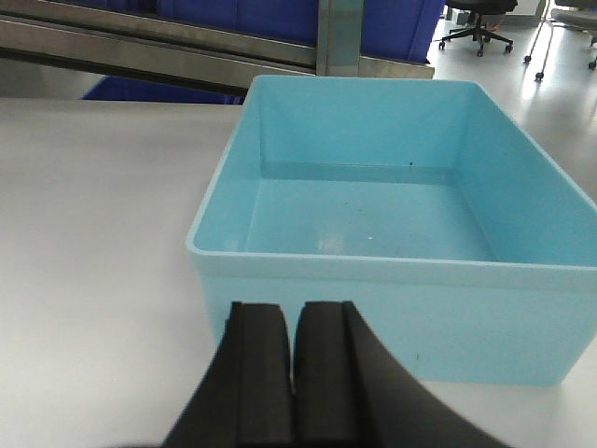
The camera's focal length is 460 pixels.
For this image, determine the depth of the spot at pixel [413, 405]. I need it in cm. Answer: 7.2 cm.
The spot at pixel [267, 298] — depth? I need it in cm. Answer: 25.8 cm.
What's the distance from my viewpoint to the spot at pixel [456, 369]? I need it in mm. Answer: 287 mm.
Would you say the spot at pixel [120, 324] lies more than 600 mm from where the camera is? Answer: No.
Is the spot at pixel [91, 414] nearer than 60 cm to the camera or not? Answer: Yes.
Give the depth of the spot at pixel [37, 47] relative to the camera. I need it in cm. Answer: 66.4 cm.
